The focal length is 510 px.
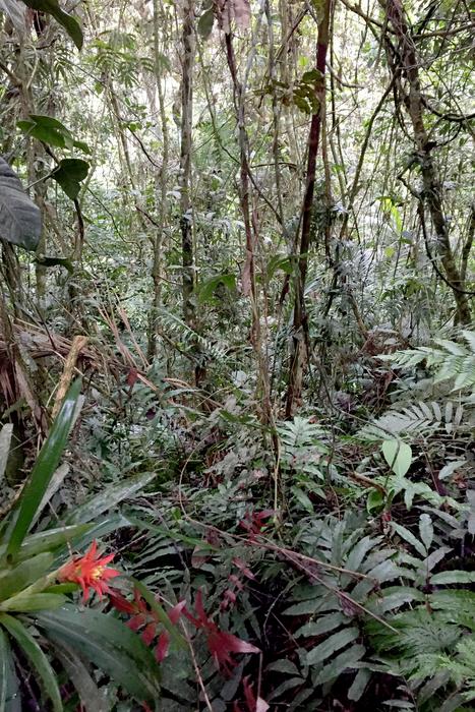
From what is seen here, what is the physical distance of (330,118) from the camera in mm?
2641

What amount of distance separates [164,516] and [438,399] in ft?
2.48

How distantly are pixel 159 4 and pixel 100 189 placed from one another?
53.8 inches

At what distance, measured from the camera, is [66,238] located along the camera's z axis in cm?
241

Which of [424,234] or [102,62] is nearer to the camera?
[424,234]

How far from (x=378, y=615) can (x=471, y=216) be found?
1582 millimetres

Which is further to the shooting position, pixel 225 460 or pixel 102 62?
pixel 102 62

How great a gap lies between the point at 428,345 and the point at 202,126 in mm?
1562

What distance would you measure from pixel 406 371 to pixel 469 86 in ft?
5.47

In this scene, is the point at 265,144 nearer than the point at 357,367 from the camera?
No

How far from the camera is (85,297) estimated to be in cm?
168

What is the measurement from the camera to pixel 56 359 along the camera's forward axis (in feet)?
4.61

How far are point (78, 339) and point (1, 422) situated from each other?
267 mm

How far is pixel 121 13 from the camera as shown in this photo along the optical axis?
208 centimetres

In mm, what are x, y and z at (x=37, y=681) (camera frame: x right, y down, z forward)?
(-295, 479, 748)

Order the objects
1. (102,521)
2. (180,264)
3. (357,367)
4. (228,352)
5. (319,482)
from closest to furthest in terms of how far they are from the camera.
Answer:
(102,521)
(319,482)
(357,367)
(228,352)
(180,264)

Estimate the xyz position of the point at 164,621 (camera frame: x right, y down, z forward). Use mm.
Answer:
(-101, 366, 700)

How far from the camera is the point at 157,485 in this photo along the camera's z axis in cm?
127

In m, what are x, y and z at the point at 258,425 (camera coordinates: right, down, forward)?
(0.04, 0.14, 1.02)

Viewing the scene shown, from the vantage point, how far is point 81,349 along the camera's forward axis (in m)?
1.19

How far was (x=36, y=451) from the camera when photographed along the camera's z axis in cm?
115

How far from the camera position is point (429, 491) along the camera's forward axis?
938mm

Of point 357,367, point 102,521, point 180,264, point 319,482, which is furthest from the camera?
point 180,264
